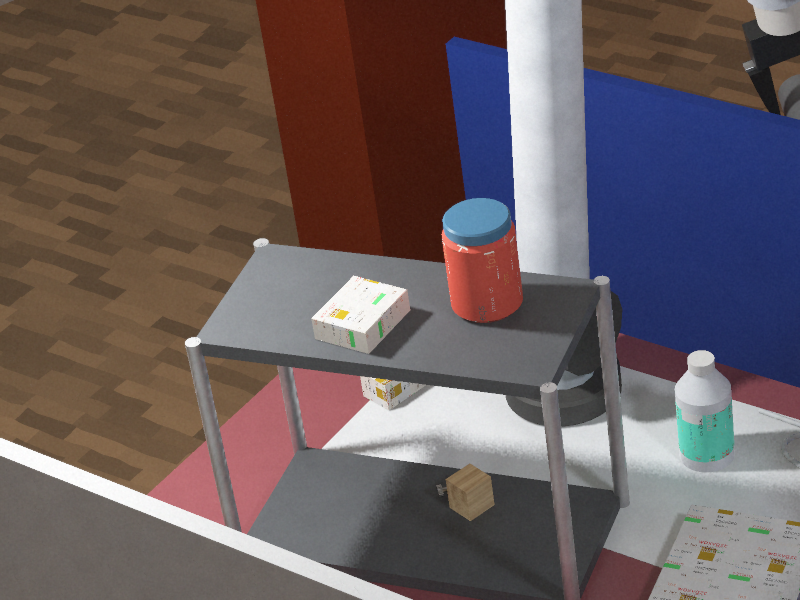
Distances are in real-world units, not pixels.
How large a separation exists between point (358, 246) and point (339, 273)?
131.7 cm

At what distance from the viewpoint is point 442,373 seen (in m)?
2.49

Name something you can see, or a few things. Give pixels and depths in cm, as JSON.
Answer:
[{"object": "bottle", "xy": [704, 415], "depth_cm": 274.5}, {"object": "block", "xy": [470, 492], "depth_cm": 273.0}]

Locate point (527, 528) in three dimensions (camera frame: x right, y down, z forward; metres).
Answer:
(0.142, 0.254, 2.727)

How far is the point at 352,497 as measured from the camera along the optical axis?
9.214 ft

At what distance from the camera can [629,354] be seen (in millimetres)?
2990

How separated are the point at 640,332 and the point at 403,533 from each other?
650 mm

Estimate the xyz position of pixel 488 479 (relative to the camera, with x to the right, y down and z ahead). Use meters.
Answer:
(0.099, 0.201, 2.742)

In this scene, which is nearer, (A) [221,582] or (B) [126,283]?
(A) [221,582]

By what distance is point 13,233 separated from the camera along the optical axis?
4.63 metres

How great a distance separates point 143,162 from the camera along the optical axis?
4776 mm

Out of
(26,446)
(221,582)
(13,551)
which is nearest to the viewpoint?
(221,582)

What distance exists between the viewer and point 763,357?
316.0cm

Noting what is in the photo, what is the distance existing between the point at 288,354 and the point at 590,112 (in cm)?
71.9

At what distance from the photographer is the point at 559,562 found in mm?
2676

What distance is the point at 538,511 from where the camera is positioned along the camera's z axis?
9.017 feet

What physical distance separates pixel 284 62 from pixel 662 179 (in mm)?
928

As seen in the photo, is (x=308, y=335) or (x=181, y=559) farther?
(x=308, y=335)
